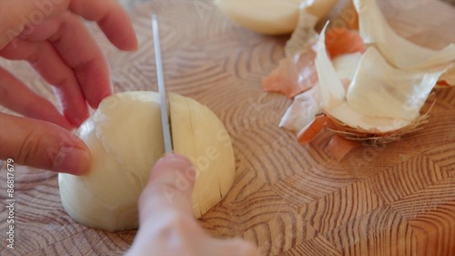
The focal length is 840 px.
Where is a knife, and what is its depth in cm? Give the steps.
Pixel: (161, 88)
Edges: (154, 14), (168, 152)
Size in pixels = √((168 - 154)² + (152 - 14)²) = 139 px
Real size ≈ 7.0 cm
Distance from the camera = focal length × real size / size in pixels = 840 × 7.0 / 139 = 42.3 cm
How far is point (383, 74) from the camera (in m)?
0.48
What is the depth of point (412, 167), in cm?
45.2
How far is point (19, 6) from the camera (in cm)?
41.4
